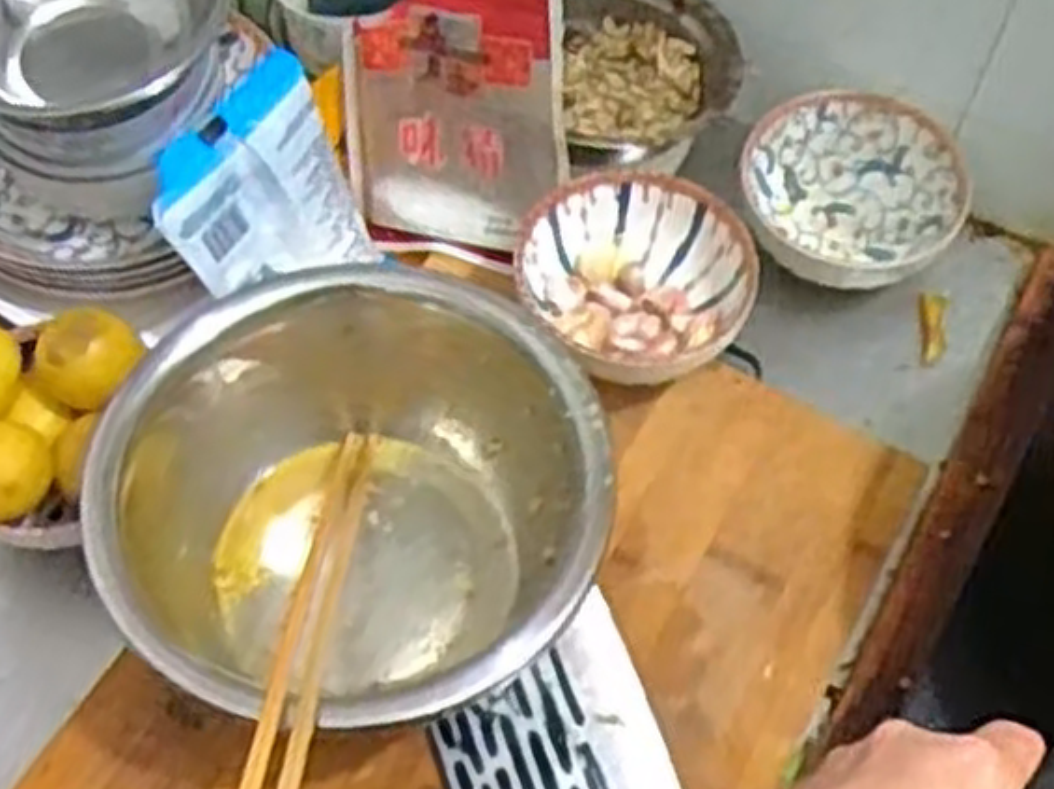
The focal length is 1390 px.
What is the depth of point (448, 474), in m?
0.558
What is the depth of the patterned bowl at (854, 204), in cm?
75.7
